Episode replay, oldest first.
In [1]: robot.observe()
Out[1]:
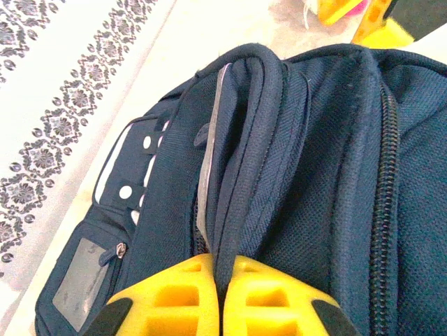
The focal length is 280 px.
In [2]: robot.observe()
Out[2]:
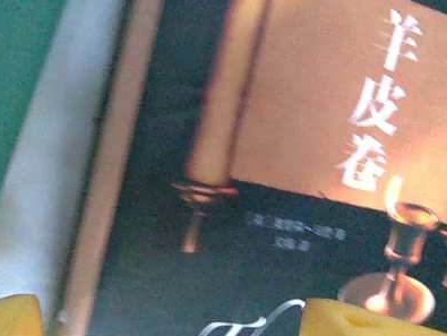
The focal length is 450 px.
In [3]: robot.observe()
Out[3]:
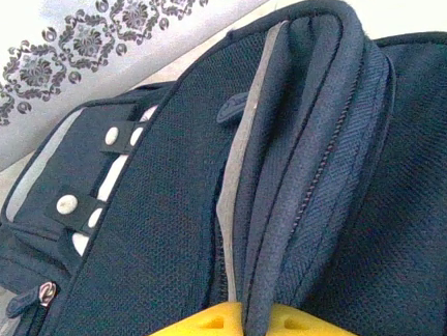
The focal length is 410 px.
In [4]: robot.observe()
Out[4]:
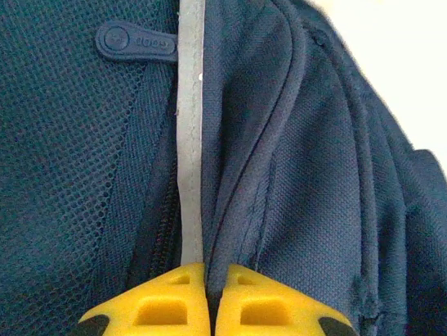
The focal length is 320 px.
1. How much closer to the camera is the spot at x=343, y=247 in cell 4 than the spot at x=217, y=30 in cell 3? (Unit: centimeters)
42.9 centimeters.
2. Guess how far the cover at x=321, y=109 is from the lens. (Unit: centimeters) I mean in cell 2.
About 12.1 centimeters.
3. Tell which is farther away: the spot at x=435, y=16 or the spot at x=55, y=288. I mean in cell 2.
The spot at x=435, y=16.
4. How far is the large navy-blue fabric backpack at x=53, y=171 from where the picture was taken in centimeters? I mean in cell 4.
About 9.9 centimeters.
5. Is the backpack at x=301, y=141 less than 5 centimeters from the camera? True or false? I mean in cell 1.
False.
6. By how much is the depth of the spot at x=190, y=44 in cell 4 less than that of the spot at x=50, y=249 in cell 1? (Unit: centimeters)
32.3 centimeters.
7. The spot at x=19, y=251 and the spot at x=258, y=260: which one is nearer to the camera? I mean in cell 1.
The spot at x=258, y=260.
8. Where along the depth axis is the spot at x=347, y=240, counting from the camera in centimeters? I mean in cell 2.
About 13.1 centimeters.
